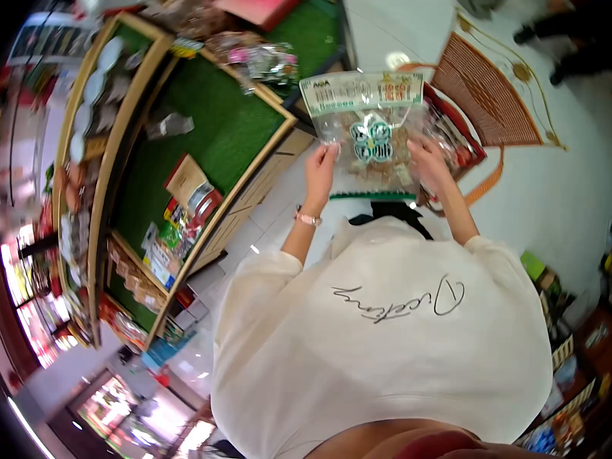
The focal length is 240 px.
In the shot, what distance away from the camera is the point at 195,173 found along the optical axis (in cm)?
86.4

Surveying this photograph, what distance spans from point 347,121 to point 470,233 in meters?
0.32

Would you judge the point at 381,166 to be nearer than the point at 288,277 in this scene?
No

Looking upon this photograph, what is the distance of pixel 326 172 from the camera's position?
1.407 ft

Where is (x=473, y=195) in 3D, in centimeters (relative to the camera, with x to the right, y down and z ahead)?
(58.1, -12.2, 65.9)

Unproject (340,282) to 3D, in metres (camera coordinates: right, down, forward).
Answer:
(0.046, 0.071, 0.304)

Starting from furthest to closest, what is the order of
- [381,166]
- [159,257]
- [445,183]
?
[159,257] > [381,166] > [445,183]

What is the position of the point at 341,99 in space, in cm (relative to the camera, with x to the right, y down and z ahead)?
(6.0, -23.4, 37.2)

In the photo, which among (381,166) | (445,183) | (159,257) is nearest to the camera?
(445,183)

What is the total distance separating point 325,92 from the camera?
36.7 cm

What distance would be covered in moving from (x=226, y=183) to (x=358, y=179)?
585 mm

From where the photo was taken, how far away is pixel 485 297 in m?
0.21

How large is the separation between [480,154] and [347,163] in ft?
2.08

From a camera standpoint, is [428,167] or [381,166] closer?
[428,167]

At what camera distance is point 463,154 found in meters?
0.76

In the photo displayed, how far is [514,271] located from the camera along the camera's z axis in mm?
235

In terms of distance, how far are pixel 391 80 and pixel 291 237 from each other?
0.34 m

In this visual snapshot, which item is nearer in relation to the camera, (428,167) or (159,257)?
(428,167)

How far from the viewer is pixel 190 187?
35.31 inches

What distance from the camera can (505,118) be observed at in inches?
18.41

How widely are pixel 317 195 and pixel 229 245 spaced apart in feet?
4.75

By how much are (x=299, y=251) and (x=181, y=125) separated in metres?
0.80

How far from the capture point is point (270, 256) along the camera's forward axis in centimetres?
44.3
